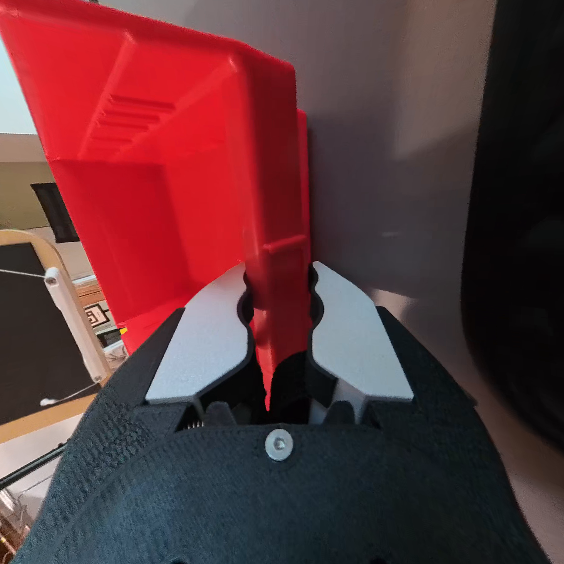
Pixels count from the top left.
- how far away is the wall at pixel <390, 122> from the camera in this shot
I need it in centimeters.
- The range from the camera to the wall at pixel <390, 122> is 9.3 centimeters.
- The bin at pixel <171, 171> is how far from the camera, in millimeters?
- From the lens, the bin at pixel <171, 171> is about 268 millimeters away.
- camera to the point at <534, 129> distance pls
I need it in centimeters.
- The point at <534, 129> has a depth from the camera of 5.5 centimeters.
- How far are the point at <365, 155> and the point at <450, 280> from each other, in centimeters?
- The point at <365, 155> and the point at <450, 280> sit about 6.4 centimeters from each other.
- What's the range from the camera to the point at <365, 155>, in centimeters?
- The camera sees the point at <365, 155> at a depth of 10.4 centimeters.
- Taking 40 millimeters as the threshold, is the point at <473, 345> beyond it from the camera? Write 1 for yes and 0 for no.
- 1
